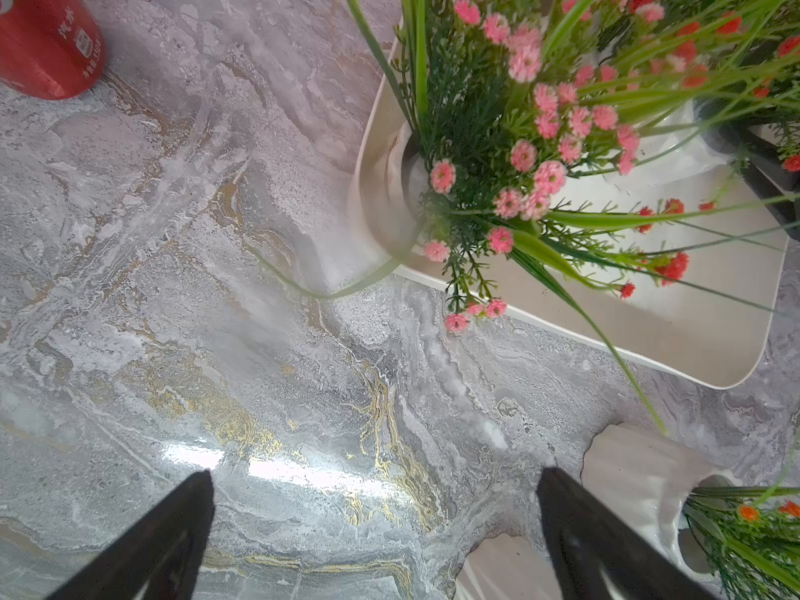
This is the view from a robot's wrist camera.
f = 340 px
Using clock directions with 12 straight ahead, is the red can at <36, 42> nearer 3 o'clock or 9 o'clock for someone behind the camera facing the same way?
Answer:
9 o'clock.
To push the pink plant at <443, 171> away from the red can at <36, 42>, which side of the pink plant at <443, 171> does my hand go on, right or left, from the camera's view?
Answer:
Left.
